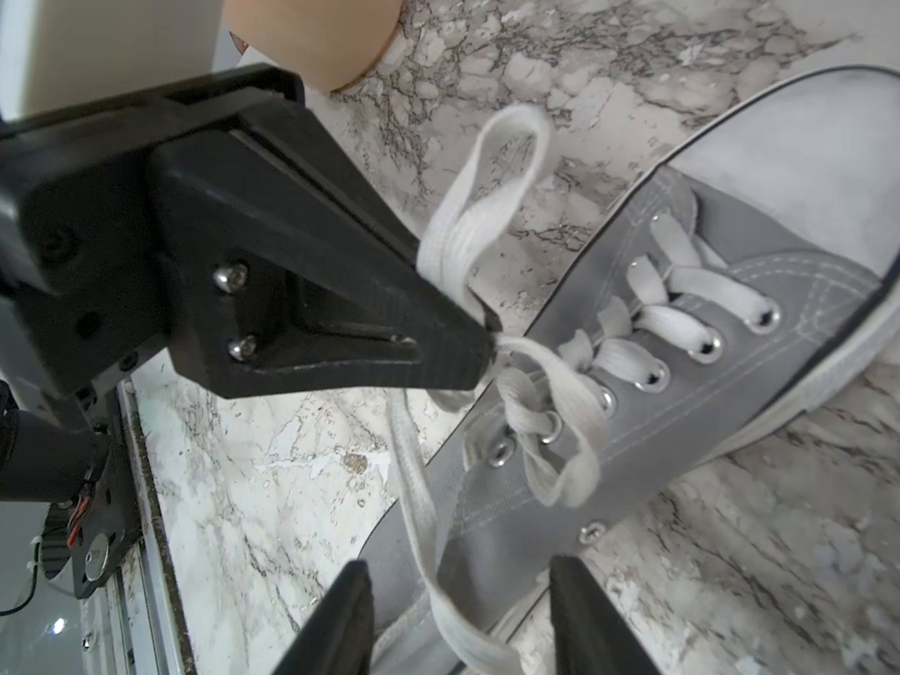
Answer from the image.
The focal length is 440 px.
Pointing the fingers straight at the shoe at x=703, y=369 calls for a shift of 0.069 meters to the right and 0.026 meters up.
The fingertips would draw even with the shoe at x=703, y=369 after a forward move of 0.044 meters.
